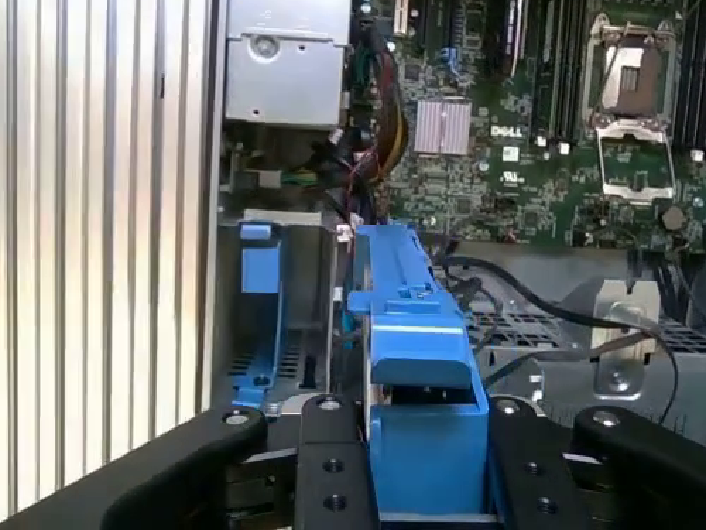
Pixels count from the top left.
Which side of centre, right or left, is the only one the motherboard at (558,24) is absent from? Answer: left
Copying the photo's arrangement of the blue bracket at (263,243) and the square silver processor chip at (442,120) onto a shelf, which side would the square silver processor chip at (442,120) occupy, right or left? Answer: right
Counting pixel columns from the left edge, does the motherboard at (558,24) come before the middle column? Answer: no
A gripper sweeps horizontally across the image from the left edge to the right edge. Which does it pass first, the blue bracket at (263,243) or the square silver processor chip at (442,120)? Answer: the blue bracket
